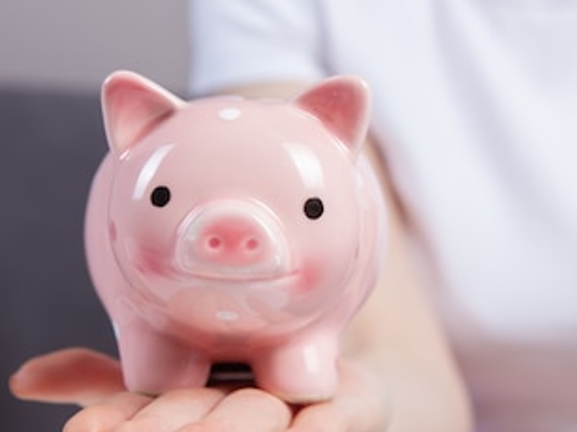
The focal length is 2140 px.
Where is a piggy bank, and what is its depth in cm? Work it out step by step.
Location: (235, 233)
Edges: (205, 384), (239, 98)
Size in pixels = √((239 - 205)² + (384 - 98)²) = 288 px
True size ≈ 8.7 cm
Depth = focal length × true size / size in pixels = 2140 × 8.7 / 288 = 64.6 cm
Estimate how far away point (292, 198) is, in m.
0.64
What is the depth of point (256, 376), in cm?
68.5
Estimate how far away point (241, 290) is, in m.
0.64
